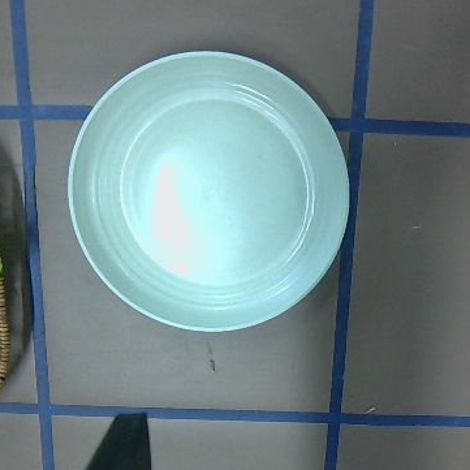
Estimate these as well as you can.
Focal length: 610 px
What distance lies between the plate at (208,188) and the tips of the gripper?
My estimate: 31.2 cm.

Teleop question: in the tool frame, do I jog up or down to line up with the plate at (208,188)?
You'd move up.

